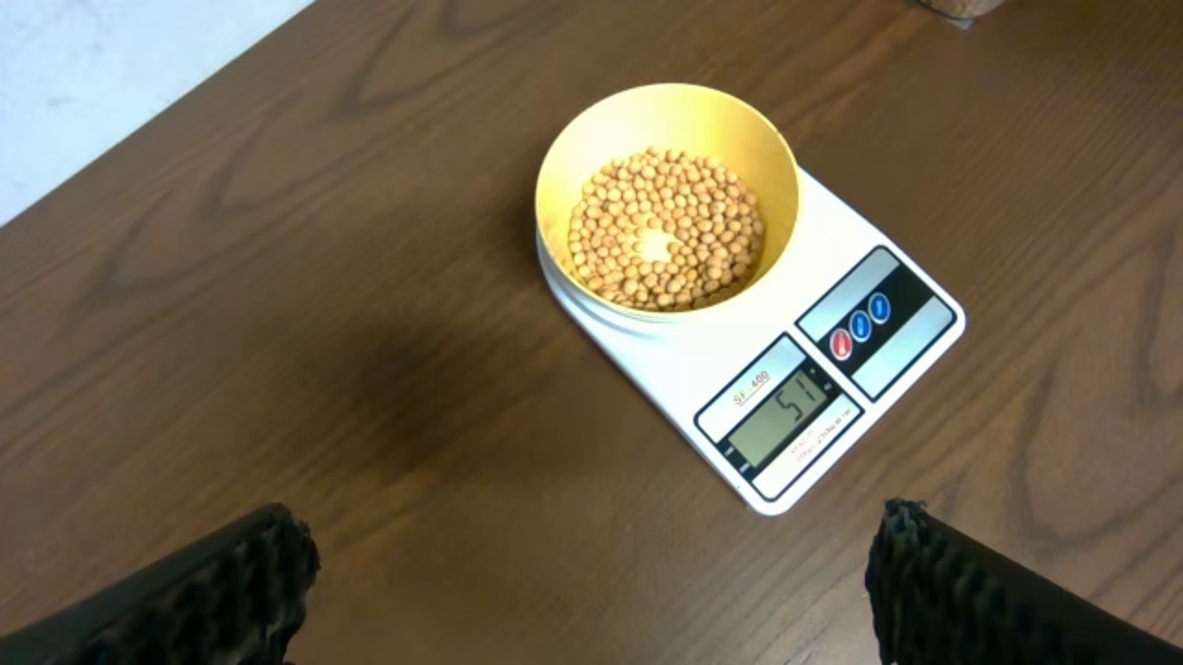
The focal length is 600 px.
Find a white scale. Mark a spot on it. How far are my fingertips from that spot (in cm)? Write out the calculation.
Where the fingertips would meet: at (590, 546), depth ≈ 9.5 cm
White scale: at (773, 381), depth ≈ 30.1 cm
Ahead = object depth − fingertip depth = 30.1 − 9.5 = 20.6 cm
Right of the fingertips ≈ 9.0 cm
Down from the fingertips ≈ -1.0 cm
Straight-line distance = √(ahead² + right² + down²) = √(20.6² + 9.0² + (-1.0)²) = 22.5 cm
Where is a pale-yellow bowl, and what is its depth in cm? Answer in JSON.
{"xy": [675, 117], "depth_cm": 30.8}
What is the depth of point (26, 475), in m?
0.34
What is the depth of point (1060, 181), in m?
0.34
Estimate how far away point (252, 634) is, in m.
0.08
